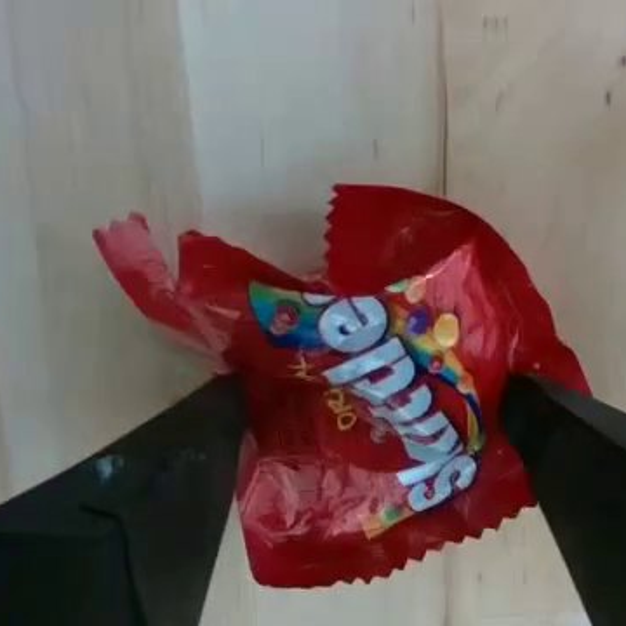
Estimate the left/right move needed to align the gripper with the glossy red crinkled candy packet. Use centimetres. Reply in plain English. Answer: 0.5 cm left to line up with the glossy red crinkled candy packet.
vertical offset of the glossy red crinkled candy packet from the tool axis in the gripper frame? Use centimetres. Reply in plain English. Answer: Shift 2.0 cm up to line up.
